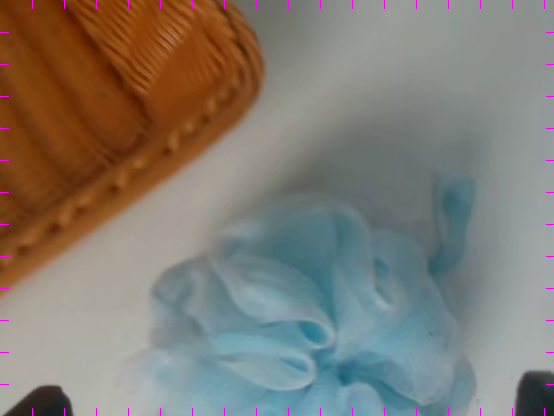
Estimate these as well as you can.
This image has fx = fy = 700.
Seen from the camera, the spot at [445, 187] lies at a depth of 0.39 meters.
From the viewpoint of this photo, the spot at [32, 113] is 0.33 meters away.
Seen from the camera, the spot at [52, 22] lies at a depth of 0.34 meters.
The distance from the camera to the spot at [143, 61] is 0.32 meters.
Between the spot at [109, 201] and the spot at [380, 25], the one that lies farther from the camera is the spot at [380, 25].
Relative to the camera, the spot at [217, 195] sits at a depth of 0.36 meters.
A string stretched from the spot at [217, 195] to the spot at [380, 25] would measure 0.14 meters.
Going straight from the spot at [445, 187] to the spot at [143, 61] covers 0.18 meters.
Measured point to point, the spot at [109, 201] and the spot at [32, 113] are 0.11 meters apart.
